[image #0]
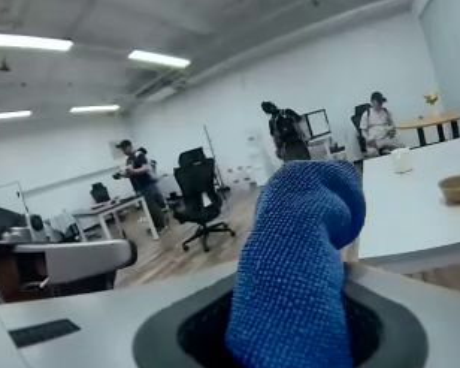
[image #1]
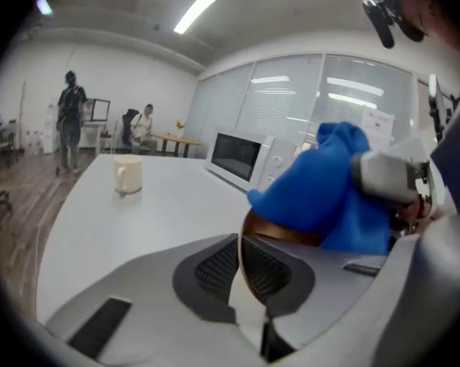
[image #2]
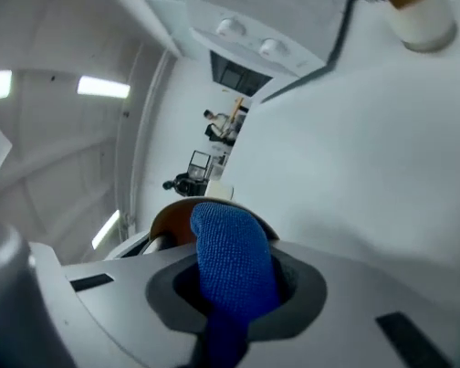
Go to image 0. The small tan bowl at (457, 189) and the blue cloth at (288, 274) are sixty-five centimetres apart.
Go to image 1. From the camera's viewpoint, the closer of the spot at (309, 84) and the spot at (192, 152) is the spot at (309, 84).
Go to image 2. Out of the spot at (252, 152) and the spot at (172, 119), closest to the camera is the spot at (252, 152).
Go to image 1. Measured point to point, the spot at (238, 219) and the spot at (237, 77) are two hundred forty-five centimetres apart.
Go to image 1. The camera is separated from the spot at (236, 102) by one hundred seventy centimetres.
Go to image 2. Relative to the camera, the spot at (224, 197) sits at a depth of forty-nine centimetres.
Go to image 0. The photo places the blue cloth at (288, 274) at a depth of seven centimetres.
